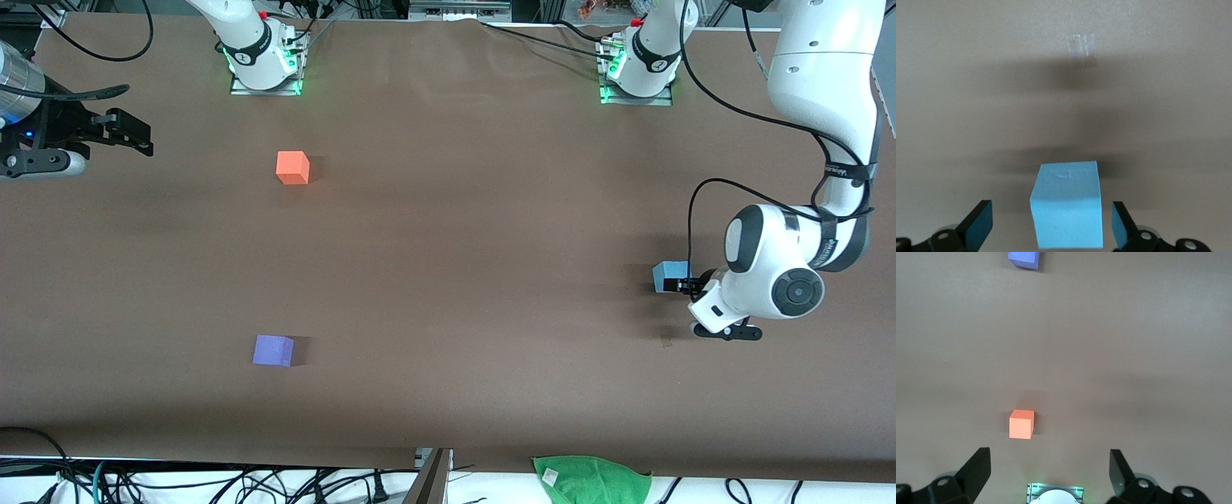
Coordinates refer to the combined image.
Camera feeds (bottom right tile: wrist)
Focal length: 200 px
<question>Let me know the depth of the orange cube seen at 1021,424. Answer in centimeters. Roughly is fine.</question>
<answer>57</answer>
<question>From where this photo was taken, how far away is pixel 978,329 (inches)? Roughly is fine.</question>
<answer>22</answer>
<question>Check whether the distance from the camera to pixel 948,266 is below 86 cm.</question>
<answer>yes</answer>
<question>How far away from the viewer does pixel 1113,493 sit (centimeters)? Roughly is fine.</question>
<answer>71</answer>
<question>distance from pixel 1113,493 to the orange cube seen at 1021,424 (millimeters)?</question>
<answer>423</answer>
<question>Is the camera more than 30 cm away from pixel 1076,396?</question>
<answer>yes</answer>
